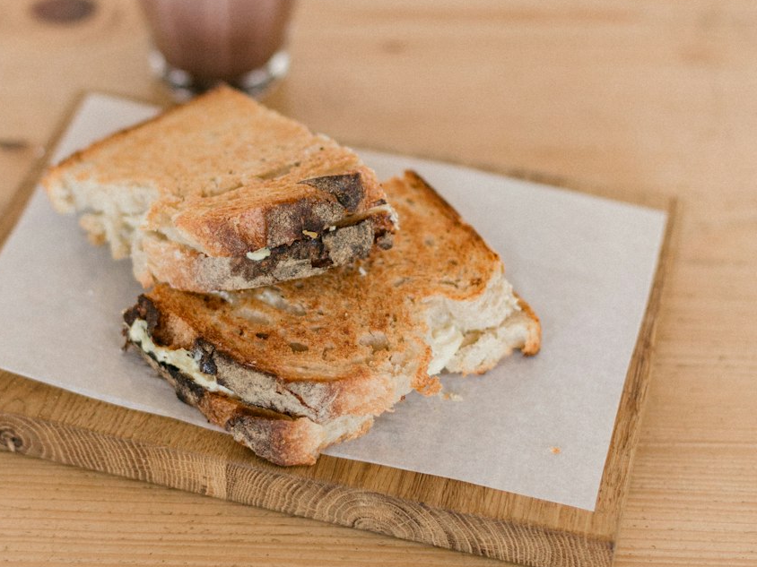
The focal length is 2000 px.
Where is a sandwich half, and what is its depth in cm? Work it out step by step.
Location: (337, 332)
Endpoints: (172, 385), (507, 284)
Apparent span = √((507 - 172)² + (385 - 284)²) = 350 px
Real span ≈ 13.7 cm
Depth = focal length × real span / apparent span = 2000 × 13.7 / 350 = 78.3 cm
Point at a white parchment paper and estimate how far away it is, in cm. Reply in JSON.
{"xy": [436, 437], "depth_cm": 76.6}
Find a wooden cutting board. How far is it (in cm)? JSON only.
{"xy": [257, 480], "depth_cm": 75.3}
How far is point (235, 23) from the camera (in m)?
0.939
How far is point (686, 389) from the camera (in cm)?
81.6
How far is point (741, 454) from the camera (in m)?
0.790
